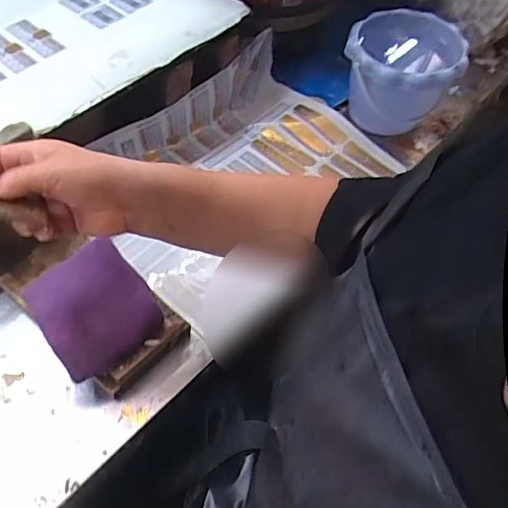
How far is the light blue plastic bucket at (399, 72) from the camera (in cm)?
68.7
